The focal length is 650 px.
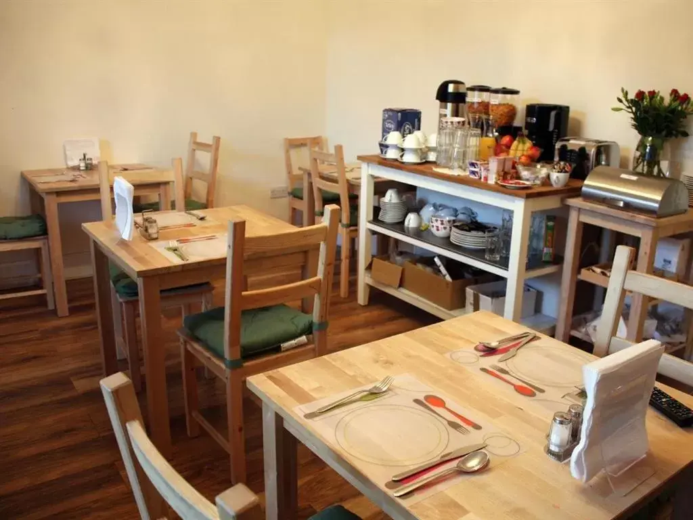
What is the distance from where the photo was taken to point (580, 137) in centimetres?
304

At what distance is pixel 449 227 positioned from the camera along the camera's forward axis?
129 inches

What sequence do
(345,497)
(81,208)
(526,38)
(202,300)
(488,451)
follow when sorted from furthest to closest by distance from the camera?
(81,208) → (526,38) → (202,300) → (345,497) → (488,451)

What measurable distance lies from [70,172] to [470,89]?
2.33 m

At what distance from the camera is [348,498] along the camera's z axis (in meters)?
2.10

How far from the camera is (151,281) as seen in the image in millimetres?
2076

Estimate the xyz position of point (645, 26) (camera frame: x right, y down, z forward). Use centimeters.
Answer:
(127, -99, 276)

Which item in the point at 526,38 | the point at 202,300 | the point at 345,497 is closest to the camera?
the point at 345,497

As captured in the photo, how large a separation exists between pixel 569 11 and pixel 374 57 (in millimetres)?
1563

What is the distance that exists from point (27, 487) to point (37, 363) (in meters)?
0.97

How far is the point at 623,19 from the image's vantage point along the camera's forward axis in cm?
283

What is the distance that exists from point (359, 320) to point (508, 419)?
2280 mm

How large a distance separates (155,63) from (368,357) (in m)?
3.36

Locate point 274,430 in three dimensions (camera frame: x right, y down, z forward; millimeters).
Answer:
(-148, 350, 1330)

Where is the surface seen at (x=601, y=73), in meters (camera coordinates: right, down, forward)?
(1.16, -0.85, 2.94)

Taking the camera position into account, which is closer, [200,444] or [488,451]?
[488,451]

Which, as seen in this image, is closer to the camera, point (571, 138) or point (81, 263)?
point (571, 138)

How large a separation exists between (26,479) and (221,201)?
2.80 m

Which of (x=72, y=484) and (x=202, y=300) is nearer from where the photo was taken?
(x=72, y=484)

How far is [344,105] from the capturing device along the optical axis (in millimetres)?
4766

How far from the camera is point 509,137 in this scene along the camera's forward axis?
10.1ft

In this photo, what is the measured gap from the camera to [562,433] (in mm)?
1125

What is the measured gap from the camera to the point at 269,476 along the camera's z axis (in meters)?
1.40
